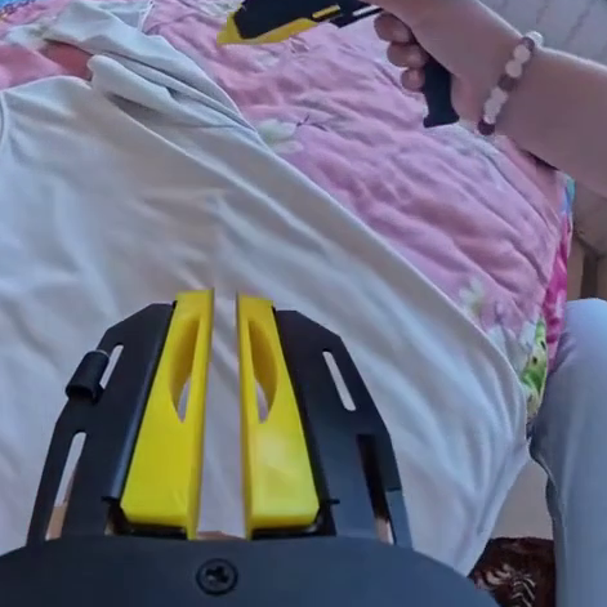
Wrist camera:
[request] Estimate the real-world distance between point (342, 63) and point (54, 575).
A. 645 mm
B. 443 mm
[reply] A
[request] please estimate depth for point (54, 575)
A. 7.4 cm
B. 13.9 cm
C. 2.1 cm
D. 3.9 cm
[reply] D
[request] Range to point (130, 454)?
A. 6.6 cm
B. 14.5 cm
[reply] A
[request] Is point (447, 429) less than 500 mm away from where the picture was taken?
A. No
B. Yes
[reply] B
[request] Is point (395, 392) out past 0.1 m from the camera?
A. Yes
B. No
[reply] A
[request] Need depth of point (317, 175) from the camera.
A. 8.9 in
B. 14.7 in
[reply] B
